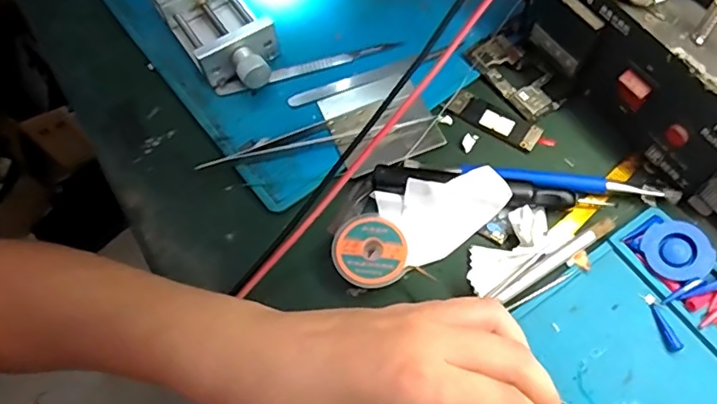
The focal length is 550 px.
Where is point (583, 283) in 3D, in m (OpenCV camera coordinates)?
(0.131, 0.048, 0.309)

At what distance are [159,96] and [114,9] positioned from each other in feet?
0.331

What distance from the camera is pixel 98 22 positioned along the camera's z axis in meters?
0.435

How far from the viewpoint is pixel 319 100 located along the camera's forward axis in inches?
15.07

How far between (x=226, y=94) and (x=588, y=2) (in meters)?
0.245

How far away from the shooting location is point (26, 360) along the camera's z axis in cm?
32.3

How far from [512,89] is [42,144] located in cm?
109.9

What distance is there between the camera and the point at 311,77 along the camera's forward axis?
392 mm

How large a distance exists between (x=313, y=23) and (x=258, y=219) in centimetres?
15.4

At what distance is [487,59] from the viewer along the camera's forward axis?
386 mm

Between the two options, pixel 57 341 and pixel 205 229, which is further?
pixel 205 229

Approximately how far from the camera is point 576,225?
32.6 centimetres

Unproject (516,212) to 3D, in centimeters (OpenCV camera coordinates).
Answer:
(9.7, 0.7, 32.7)

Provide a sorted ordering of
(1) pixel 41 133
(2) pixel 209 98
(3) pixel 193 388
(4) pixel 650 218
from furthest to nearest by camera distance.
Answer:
(1) pixel 41 133, (2) pixel 209 98, (4) pixel 650 218, (3) pixel 193 388

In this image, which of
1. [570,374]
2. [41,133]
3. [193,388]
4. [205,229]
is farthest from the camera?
[41,133]

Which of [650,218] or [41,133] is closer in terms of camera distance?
[650,218]

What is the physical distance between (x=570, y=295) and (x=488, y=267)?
0.052m

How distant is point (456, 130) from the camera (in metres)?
0.365

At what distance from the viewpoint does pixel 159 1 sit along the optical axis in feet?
1.304

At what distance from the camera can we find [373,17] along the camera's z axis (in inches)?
16.62

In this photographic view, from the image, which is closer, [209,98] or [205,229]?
[205,229]

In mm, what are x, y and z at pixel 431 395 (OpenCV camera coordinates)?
(30, 79, 222)

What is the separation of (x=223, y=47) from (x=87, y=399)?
905mm
